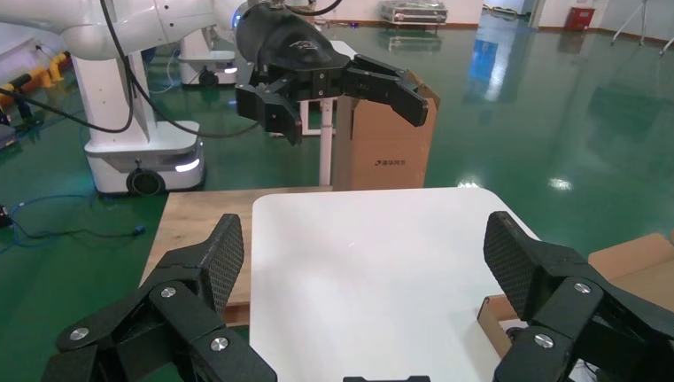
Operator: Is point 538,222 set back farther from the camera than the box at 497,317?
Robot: Yes
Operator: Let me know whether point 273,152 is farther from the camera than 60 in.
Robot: Yes
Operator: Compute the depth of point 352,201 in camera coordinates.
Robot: 0.900 m
